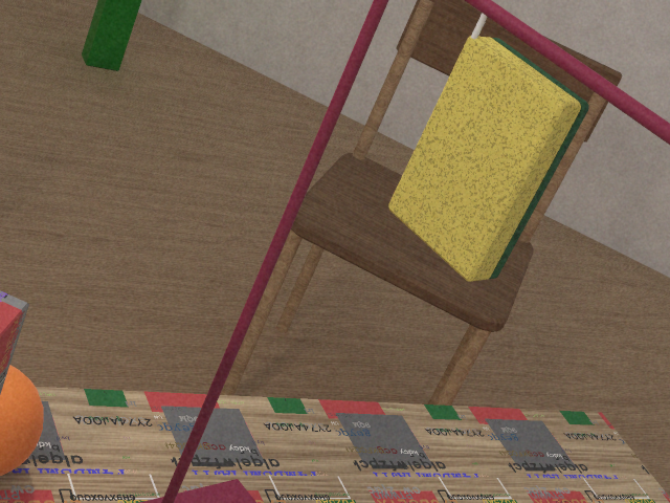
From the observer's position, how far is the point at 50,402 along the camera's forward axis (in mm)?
938

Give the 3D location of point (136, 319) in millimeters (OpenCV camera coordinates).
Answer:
(-419, 143, 2576)

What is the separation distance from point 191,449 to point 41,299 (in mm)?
1745

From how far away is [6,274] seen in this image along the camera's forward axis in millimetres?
2532

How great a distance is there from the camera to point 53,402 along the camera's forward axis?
93.9 centimetres

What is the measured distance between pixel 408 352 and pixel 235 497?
1997 millimetres

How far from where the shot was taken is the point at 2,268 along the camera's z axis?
2.542 metres

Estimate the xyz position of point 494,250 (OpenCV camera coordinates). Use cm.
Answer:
(8.4, 0.0, 64.8)

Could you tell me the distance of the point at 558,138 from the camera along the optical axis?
61.9 cm

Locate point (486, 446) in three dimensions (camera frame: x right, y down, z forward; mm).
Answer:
(138, 178, 1120)

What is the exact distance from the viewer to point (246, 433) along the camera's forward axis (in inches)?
39.37

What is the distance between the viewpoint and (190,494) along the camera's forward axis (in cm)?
89.3

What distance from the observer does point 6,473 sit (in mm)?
835

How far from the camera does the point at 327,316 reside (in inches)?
113.57

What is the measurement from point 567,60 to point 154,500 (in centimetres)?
45.7

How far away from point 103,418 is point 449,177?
1.355 ft
